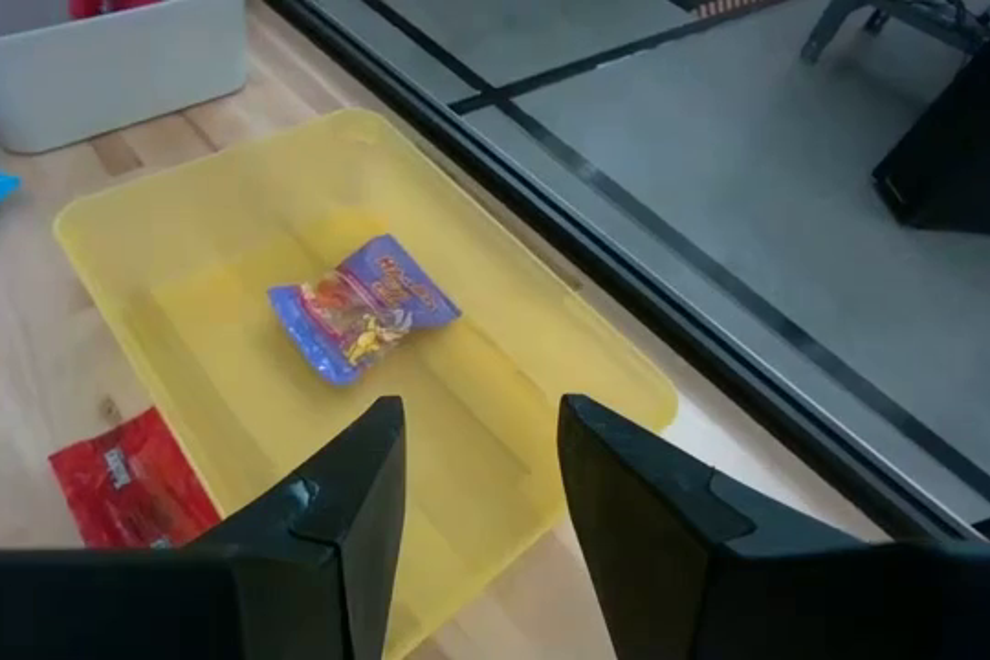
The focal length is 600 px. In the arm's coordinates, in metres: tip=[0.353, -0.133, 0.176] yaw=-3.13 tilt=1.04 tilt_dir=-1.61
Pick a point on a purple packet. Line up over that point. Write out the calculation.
Purple packet: pixel (365, 308)
Spot straight below the gripper: (433, 632)
Error right in the image ≈ -0.039 m
Error up in the image ≈ 0.162 m
Image right, in the arm's axes = (cos(yaw), sin(yaw)) = (cos(-3.13), sin(-3.13)) = (-1.000, -0.012)
Image up, in the arm's axes = (-sin(yaw), cos(yaw)) = (0.012, -1.000)
Move = error right × image right + error up × image up = -0.039 × (-1.000, -0.012) + 0.162 × (0.012, -1.000) = (0.041, -0.162) m
Goal = tip + move = (0.353, -0.133) + (0.041, -0.162) = (0.394, -0.295) m
Length of the move = √(0.041² + (-0.162)²) = 0.167 m
Lined up before moving (within 0.02 m)? 0.167 ≥ 0.02, so no
